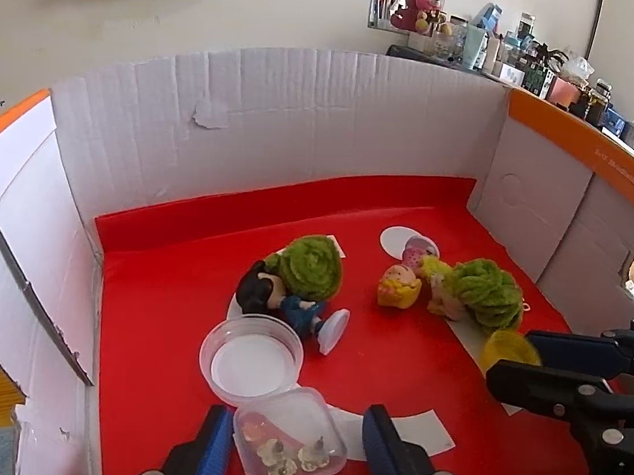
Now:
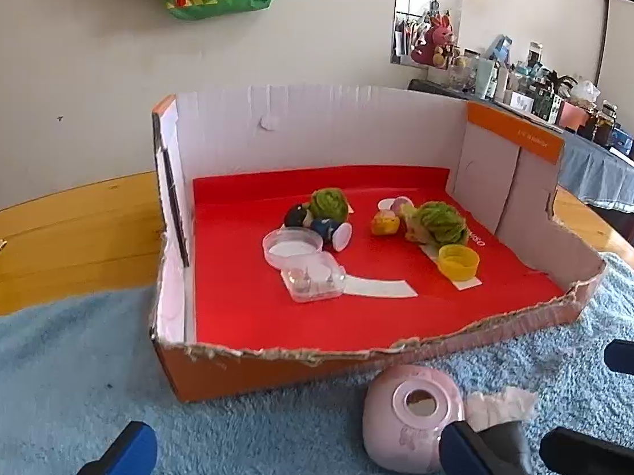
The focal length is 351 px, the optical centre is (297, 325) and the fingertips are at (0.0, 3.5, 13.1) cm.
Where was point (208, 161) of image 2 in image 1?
[114, 187]
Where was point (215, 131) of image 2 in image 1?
[121, 137]
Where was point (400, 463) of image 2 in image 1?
out of view
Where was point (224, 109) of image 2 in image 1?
[134, 99]
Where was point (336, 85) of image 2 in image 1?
[320, 50]
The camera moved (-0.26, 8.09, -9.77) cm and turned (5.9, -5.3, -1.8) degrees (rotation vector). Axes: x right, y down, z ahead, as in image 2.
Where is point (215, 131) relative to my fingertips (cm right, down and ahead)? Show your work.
Same point in image 1: (121, 137)
Lens distortion: too large to triangulate
Depth ≈ 25.0 cm
Right of the camera ≈ -6.7 cm
Down from the camera ≈ -15.9 cm
From the fingertips = (right, down, depth) - fingertips = (-6.7, -15.9, 25.0) - (0.0, 3.5, 13.1) = (-6.7, -19.4, 11.9) cm
Between the fingers? no
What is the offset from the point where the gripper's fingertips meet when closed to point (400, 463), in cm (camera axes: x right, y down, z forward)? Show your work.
Same point in image 1: out of view, so can't triangulate
Depth ≈ 12.9 cm
Right of the camera ≈ 4.1 cm
Down from the camera ≈ 5.5 cm
From the fingertips = (right, down, depth) - fingertips = (4.1, 5.5, 12.9) - (0.0, 3.5, 13.1) = (4.1, 2.0, -0.2) cm
Between the fingers? no
